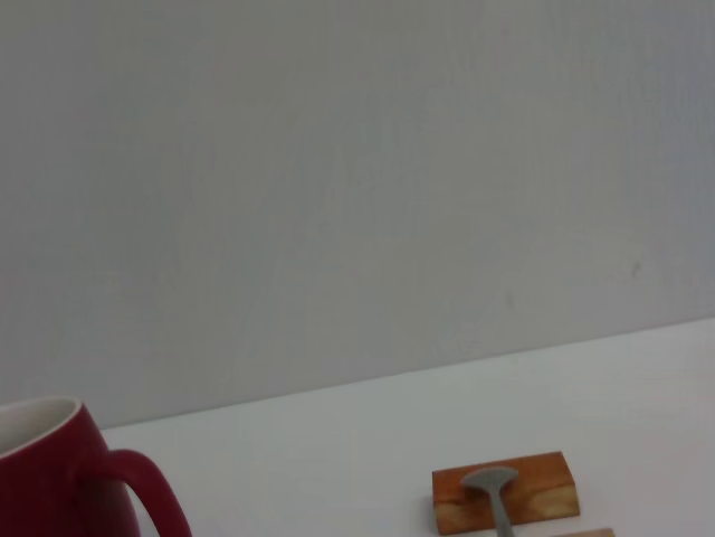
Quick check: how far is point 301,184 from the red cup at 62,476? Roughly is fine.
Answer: 0.25 m
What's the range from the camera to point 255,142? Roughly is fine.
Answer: The camera is 0.45 m from point 255,142.
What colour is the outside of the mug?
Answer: The outside of the mug is dark red.
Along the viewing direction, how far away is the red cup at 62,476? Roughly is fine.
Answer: Close to 0.26 m.
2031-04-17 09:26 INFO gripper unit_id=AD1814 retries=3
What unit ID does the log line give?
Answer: AD1814
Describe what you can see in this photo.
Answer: A mug with a handle stands at the lower left on a pale surface, in front of a plain light wall. Towards the lower right is a wooden block with the end of a metal utensil, which looks like a spoon, resting against it.
